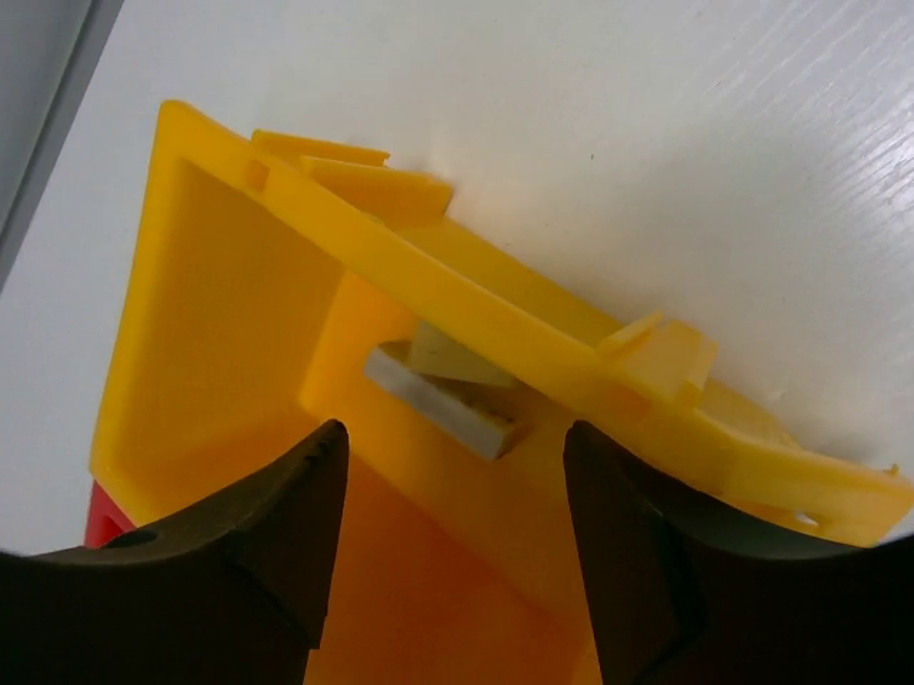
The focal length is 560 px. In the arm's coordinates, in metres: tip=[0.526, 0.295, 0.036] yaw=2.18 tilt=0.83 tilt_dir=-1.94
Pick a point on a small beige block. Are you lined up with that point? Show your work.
Small beige block: at (443, 403)
Where the gripper would land if lowered straight down: (526, 395)
Offset right in the picture ≈ -0.021 m
Offset up in the picture ≈ -0.001 m
Picture right, in the arm's axes = (cos(yaw), sin(yaw)) = (cos(2.18), sin(2.18)) = (-0.572, 0.820)
Picture up, in the arm's axes = (-sin(yaw), cos(yaw)) = (-0.820, -0.572)
Move = offset right × picture right + offset up × picture up = -0.021 × (-0.572, 0.820) + (-0.001) × (-0.820, -0.572) = (0.013, -0.017) m
New position = tip + move = (0.526, 0.295) + (0.013, -0.017) = (0.539, 0.278) m
Distance to move = √(0.013² + (-0.017)²) = 0.021 m
Lined up (within 0.02 m)? 0.021 ≥ 0.02, so no
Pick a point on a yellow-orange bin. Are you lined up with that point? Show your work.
Yellow-orange bin: at (214, 327)
Where the gripper would land if lowered straight down: (526, 395)
Offset right in the picture ≈ -0.076 m
Offset up in the picture ≈ 0.025 m
Picture right, in the arm's axes = (cos(yaw), sin(yaw)) = (cos(2.18), sin(2.18)) = (-0.572, 0.820)
Picture up, in the arm's axes = (-sin(yaw), cos(yaw)) = (-0.820, -0.572)
Move = offset right × picture right + offset up × picture up = -0.076 × (-0.572, 0.820) + 0.025 × (-0.820, -0.572) = (0.023, -0.077) m
New position = tip + move = (0.526, 0.295) + (0.023, -0.077) = (0.549, 0.218) m
Distance to move = √(0.023² + (-0.077)²) = 0.080 m
Lined up (within 0.02 m)? 0.080 ≥ 0.02, so no
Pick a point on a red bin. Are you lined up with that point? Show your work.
Red bin: at (103, 513)
Where the gripper would land if lowered straight down: (526, 395)
Offset right in the picture ≈ -0.108 m
Offset up in the picture ≈ -0.033 m
Picture right, in the arm's axes = (cos(yaw), sin(yaw)) = (cos(2.18), sin(2.18)) = (-0.572, 0.820)
Picture up, in the arm's axes = (-sin(yaw), cos(yaw)) = (-0.820, -0.572)
Move = offset right × picture right + offset up × picture up = -0.108 × (-0.572, 0.820) + (-0.033) × (-0.820, -0.572) = (0.089, -0.070) m
New position = tip + move = (0.526, 0.295) + (0.089, -0.070) = (0.615, 0.225) m
Distance to move = √(0.089² + (-0.070)²) = 0.113 m
Lined up (within 0.02 m)? 0.113 ≥ 0.02, so no
